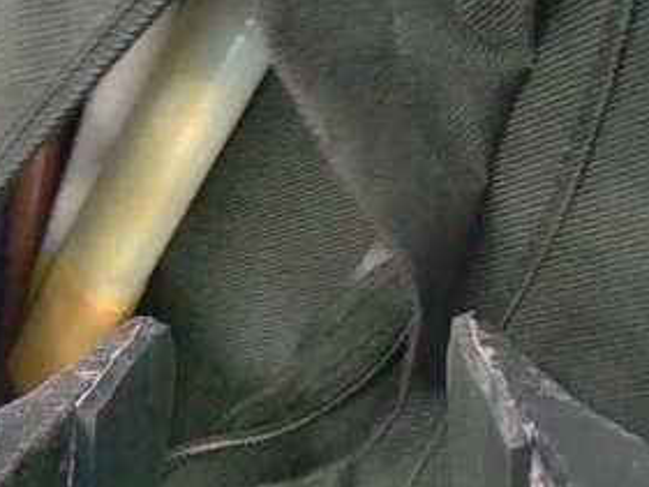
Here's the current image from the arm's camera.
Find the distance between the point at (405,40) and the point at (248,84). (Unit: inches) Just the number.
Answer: 2.1
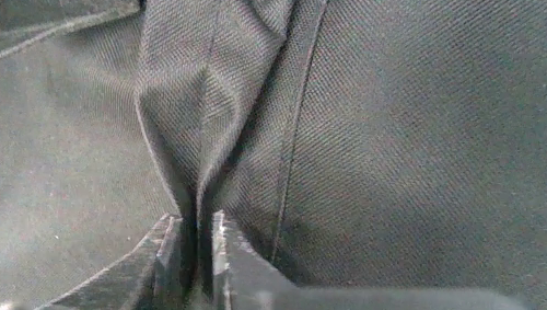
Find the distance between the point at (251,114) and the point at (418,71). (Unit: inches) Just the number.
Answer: 2.0
